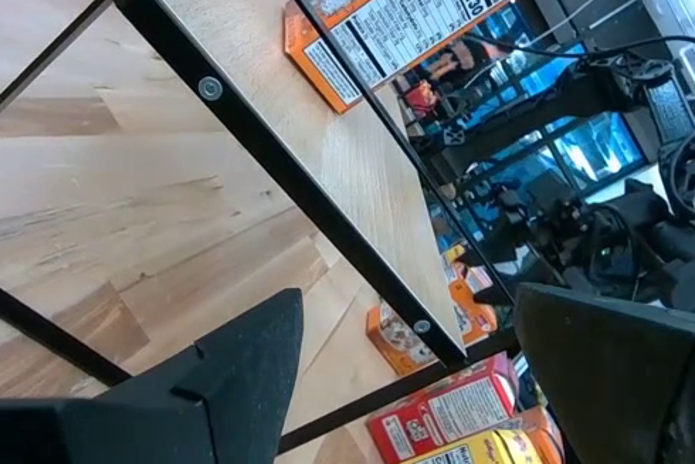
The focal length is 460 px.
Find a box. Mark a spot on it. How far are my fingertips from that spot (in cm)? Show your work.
Where the fingertips would meet: at (406, 306), depth ≈ 11.0 cm
Box: at (465, 405), depth ≈ 36.9 cm
Forward = object depth - fingertip depth = 36.9 - 11.0 = 25.9 cm
Right of the fingertips ≈ 7.2 cm
Down from the fingertips ≈ 12.5 cm
Straight-line distance = sqrt(forward^2 + right^2 + down^2) = sqrt(25.9^2 + 7.2^2 + 12.5^2) = 29.6 cm
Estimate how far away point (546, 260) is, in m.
0.48
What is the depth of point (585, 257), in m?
0.47
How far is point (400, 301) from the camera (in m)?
0.20
